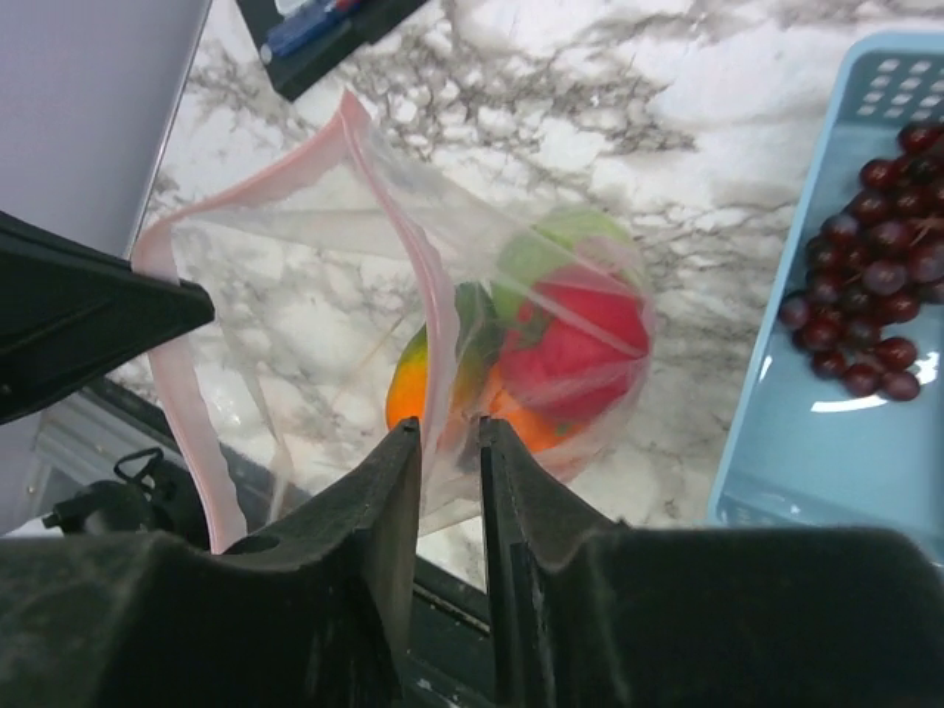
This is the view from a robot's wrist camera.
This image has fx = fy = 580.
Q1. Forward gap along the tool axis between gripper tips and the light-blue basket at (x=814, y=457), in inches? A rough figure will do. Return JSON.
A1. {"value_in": 4}

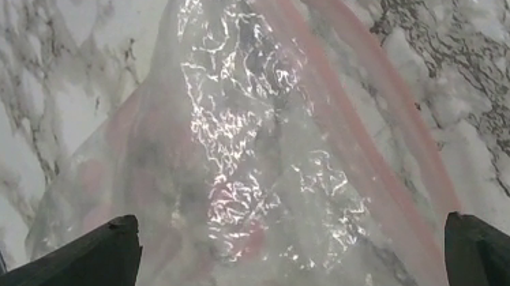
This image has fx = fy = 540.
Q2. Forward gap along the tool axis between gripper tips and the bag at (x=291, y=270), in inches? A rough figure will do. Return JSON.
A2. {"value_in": 3}

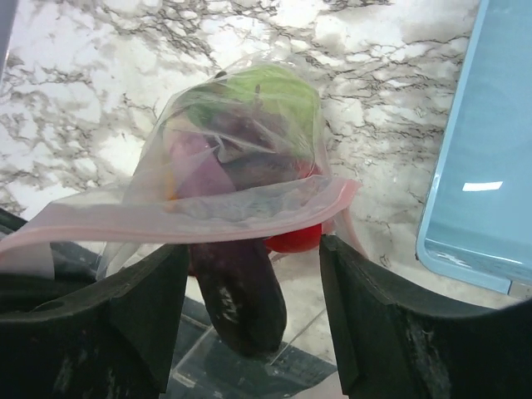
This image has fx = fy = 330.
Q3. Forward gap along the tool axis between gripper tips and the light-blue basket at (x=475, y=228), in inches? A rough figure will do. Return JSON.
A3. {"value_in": 4}

